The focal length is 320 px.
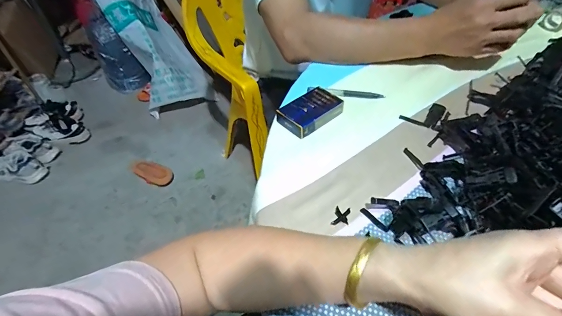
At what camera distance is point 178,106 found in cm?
189.3

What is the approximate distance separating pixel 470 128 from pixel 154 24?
1974mm

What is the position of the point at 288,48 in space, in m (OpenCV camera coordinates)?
(0.014, -0.204, 0.591)

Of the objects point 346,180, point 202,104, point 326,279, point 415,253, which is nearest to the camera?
point 415,253

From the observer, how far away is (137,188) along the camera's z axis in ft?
4.859

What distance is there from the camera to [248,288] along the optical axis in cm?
27.6

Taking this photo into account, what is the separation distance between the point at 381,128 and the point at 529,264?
30.1 centimetres

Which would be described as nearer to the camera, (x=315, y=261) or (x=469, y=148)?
(x=315, y=261)

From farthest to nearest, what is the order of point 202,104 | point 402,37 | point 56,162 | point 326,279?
point 202,104 → point 56,162 → point 402,37 → point 326,279

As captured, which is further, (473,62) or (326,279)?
(473,62)

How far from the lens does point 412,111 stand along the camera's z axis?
0.487 metres

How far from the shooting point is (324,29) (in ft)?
1.867

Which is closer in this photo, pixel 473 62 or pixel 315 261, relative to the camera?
pixel 315 261

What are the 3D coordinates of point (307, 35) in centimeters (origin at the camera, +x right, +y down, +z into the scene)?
(4.9, -22.3, 57.5)

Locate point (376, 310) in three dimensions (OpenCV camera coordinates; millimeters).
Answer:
(89, 143, 294)

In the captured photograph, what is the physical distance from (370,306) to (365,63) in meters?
0.433

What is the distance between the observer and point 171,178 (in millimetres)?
1484

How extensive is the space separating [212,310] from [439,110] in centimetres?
40.9

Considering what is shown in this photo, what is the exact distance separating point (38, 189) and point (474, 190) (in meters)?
1.883

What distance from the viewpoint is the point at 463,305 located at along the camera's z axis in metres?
0.183

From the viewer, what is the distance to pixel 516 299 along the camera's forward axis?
17.7cm

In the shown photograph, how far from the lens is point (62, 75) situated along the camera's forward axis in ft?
7.288

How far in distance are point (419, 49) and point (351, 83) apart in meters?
0.131
